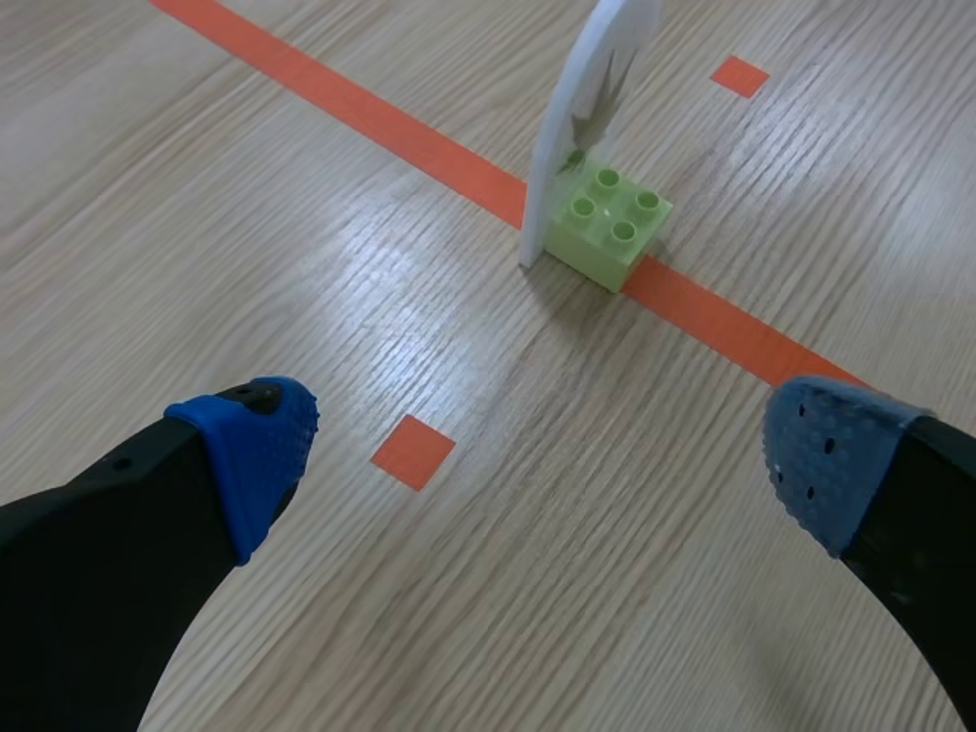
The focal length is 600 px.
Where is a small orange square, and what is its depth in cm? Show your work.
Location: (415, 449)
Edge pixels: (395, 478), (429, 427)
Size in the image = √((429 - 395)² + (478 - 427)²) = 61 px
Physical size ≈ 1.9 cm
Distance from the camera = focal length · physical size / size in the image = 600 · 1.9 / 61 = 18.7 cm
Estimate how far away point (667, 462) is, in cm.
19.0
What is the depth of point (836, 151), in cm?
23.7
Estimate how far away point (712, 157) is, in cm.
23.8
